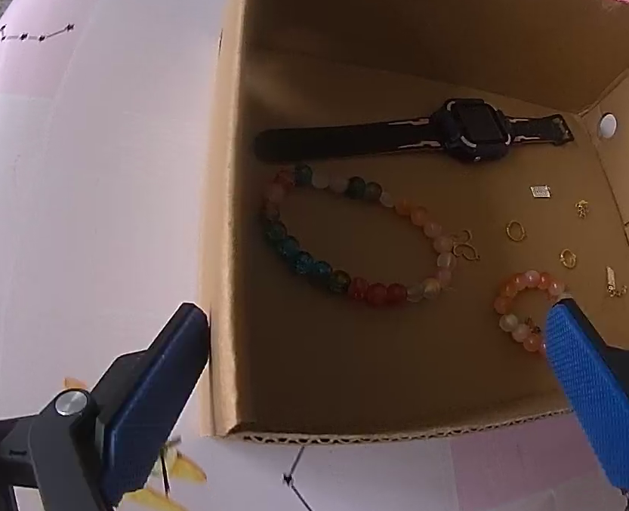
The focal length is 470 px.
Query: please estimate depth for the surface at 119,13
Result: 0.236 meters
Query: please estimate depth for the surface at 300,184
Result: 0.225 meters
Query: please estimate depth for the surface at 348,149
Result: 0.237 meters
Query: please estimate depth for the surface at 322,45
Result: 0.251 meters
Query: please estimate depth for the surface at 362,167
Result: 0.239 meters
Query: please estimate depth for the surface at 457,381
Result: 0.210 meters
